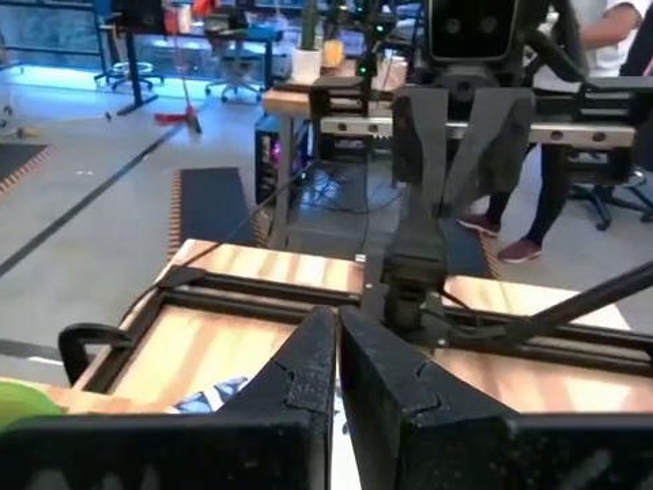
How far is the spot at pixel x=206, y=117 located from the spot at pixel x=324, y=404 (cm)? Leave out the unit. 486.2
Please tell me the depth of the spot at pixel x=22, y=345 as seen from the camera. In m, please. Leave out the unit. 1.719
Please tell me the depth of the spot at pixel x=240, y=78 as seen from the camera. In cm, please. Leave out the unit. 473.4
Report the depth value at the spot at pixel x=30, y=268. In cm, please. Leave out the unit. 216.1
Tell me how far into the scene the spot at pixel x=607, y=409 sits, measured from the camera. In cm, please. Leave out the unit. 59.4
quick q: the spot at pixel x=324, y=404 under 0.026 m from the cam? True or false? False.
